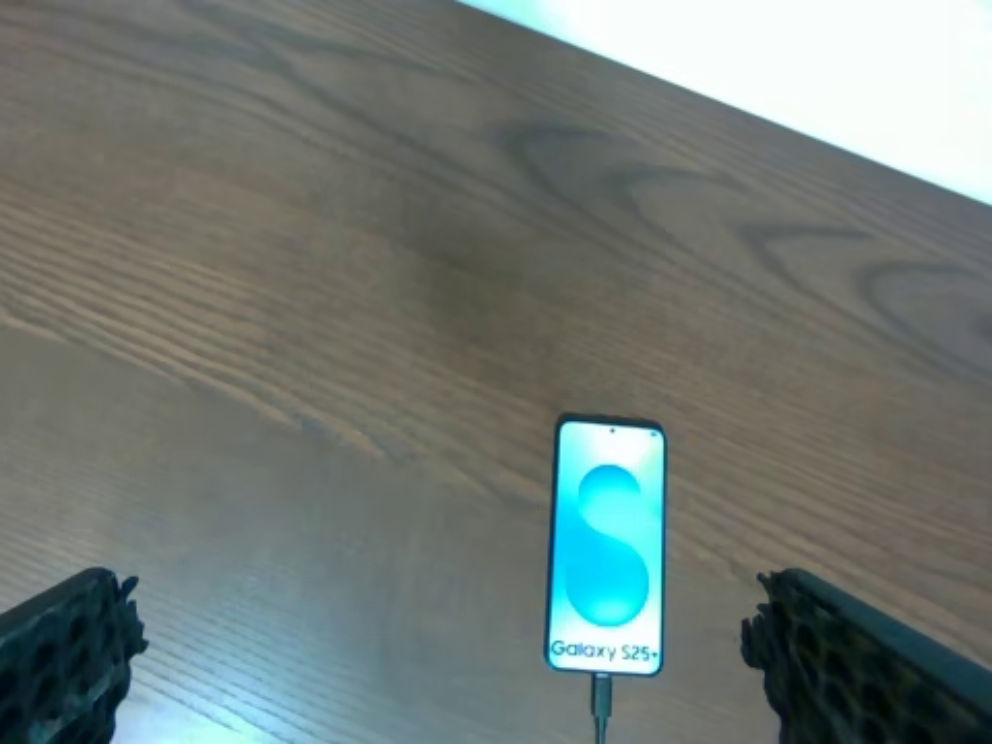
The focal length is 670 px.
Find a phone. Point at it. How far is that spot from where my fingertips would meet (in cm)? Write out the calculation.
Where the fingertips would meet: at (432, 610), depth ≈ 9.5 cm
Phone: at (610, 451), depth ≈ 44.6 cm
Forward = object depth - fingertip depth = 44.6 - 9.5 = 35.1 cm
Right of the fingertips ≈ 11.5 cm
Down from the fingertips ≈ 1.9 cm
Straight-line distance = √(forward² + right² + down²) = √(35.1² + 11.5² + 1.9²) = 37.0 cm
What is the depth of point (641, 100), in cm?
51.8
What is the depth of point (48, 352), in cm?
43.1
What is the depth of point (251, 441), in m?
0.432
